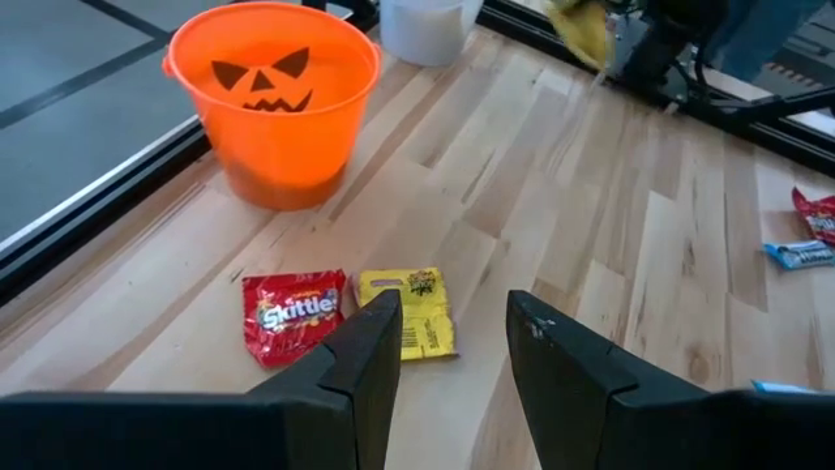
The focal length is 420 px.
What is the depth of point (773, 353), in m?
0.38
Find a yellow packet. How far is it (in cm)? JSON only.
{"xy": [419, 282], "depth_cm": 33.8}
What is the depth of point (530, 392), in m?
0.09
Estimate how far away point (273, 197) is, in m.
0.35
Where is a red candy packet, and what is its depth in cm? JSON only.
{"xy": [291, 300], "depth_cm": 30.9}
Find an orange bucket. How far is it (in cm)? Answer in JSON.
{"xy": [274, 64], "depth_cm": 38.0}
